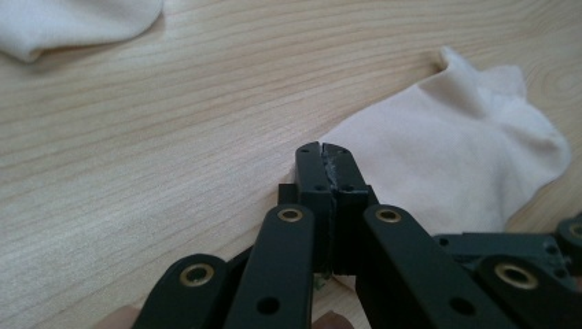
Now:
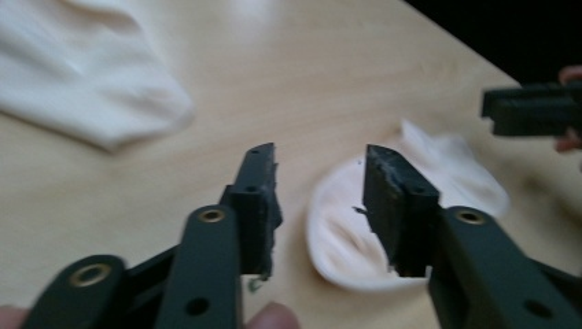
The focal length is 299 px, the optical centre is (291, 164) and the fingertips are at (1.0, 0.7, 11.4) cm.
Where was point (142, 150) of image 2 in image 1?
[79, 61]
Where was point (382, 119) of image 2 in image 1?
[426, 43]
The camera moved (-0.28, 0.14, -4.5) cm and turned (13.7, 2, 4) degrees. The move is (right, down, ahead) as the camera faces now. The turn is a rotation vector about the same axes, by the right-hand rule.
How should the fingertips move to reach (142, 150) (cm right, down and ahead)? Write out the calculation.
Match in image 1: (79, 61)
Lens distortion: small
Without the rotation = (79, 61) rotated by (-13.7, -2, -4) degrees = (69, 149)
Parallax in x = 69 - 142 = -73 px
Pixels from centre = 69 - 291 = -222 px
Depth = (focal length * move right - pixels from centre * move ahead) / parallax = (299 * (-0.28) - (-222) * (-4.5)) / (-73) = (-83.72 - 999) / (-73) = -1082.72 / (-73) = 14.8 cm
Right of the camera = (x - centre x) * depth / focal length = (142 - 291) * 14.8 / 299 = -7.4 cm
Down from the camera = (y - centre y) * depth / focal length = (150 - 164) * 14.8 / 299 = -0.7 cm
Offset = (right, down, depth) - fingertips = (-7.4, -0.7, 14.8) - (1.0, 0.7, 11.4) = (-8.4, -1.4, 3.4) cm
If I closed now, would that point be between the fingertips? no
